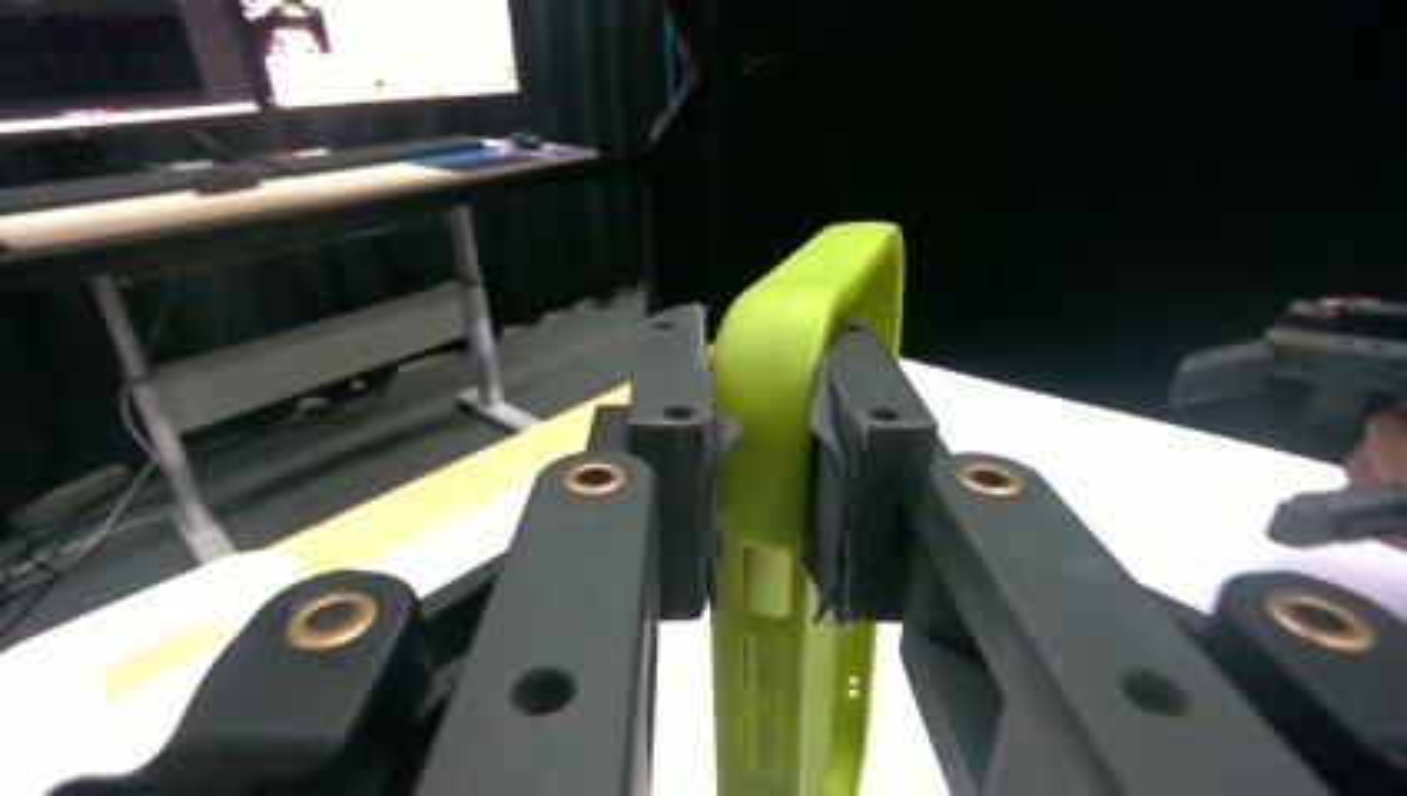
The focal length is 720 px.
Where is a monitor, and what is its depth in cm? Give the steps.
Pixel: (343, 51)
Endpoints: (257, 54), (512, 54)
Apparent span = 512 - 257 = 255 px
True span: about 55.9 cm
Depth = focal length * true span / apparent span = 720 * 55.9 / 255 = 157.8 cm
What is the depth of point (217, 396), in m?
1.564
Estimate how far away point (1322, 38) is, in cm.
86.7
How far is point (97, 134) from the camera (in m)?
1.282
